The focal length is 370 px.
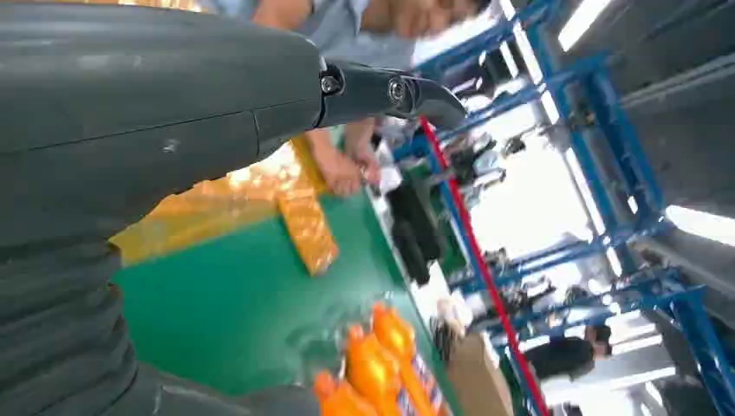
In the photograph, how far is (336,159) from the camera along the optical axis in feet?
2.497

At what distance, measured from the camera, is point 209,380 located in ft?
1.055

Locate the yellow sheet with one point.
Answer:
[259,194]
